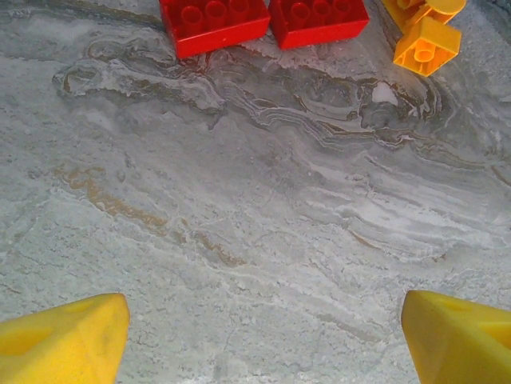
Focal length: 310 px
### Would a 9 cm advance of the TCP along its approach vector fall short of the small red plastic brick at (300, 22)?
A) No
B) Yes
B) Yes

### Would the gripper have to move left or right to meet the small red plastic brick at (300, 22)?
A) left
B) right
B) right

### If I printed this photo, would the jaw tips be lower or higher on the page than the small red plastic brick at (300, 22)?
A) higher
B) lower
B) lower

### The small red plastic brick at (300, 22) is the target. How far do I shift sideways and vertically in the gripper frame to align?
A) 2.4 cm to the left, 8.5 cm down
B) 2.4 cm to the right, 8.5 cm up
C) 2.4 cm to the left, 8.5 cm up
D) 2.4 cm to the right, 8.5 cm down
B) 2.4 cm to the right, 8.5 cm up

